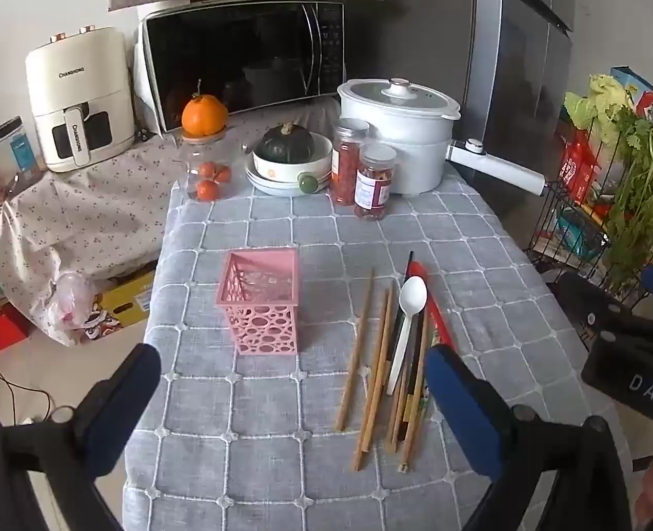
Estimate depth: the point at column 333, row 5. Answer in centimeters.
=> 53.3cm or so.
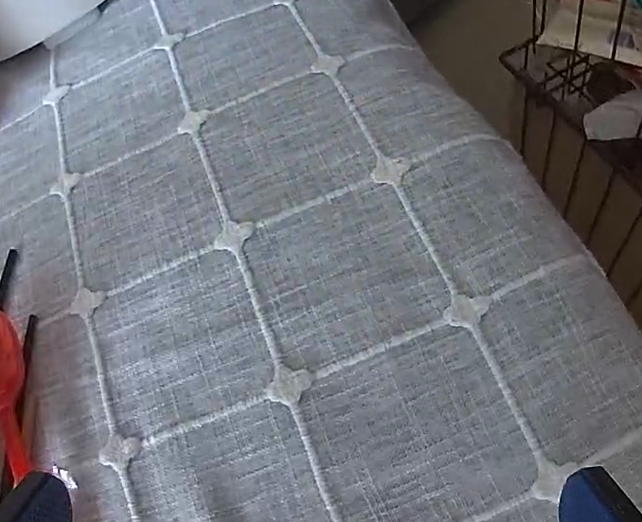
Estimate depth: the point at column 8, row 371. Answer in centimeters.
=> 21.8cm or so.
